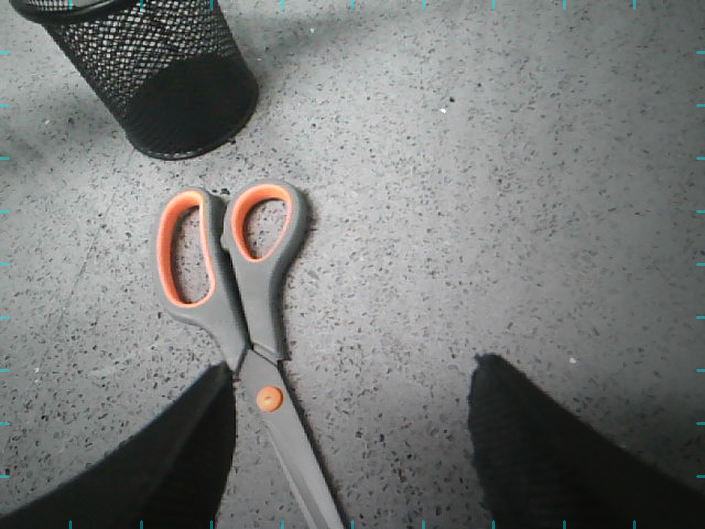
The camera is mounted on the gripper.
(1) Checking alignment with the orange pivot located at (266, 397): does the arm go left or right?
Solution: left
